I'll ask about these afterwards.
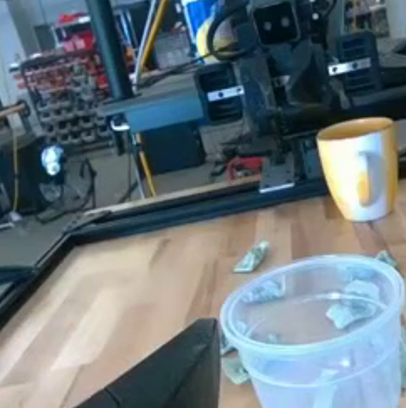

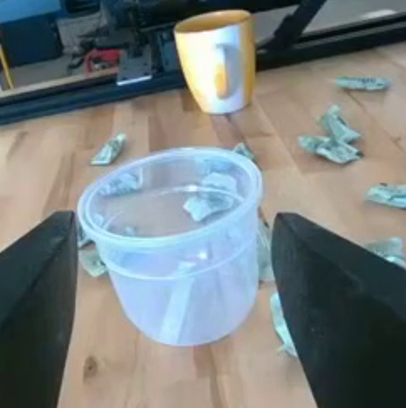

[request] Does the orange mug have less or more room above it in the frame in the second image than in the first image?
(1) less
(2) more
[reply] (1) less
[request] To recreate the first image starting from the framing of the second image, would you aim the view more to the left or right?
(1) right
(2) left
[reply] (2) left
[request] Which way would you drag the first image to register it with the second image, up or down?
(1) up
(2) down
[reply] (1) up
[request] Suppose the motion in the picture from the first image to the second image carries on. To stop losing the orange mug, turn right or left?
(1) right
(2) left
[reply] (2) left
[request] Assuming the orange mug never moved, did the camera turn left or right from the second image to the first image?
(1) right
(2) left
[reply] (2) left
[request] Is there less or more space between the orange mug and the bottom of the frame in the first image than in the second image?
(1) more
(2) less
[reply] (2) less
